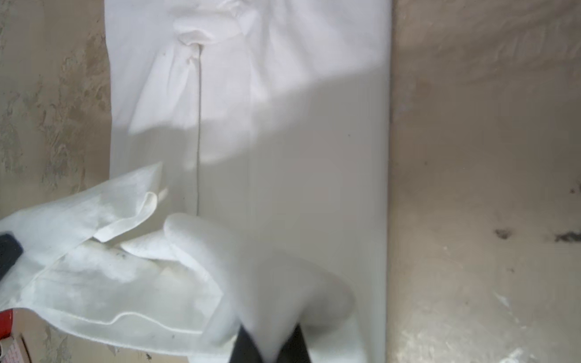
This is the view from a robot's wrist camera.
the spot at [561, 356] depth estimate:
14.0 cm.
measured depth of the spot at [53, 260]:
18.4 cm.
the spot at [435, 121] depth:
15.3 cm.
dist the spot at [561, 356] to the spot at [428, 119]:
10.7 cm.
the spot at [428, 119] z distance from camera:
15.4 cm.
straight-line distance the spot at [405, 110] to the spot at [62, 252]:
22.1 cm.
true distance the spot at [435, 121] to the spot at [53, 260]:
23.9 cm.
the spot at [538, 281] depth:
14.0 cm.
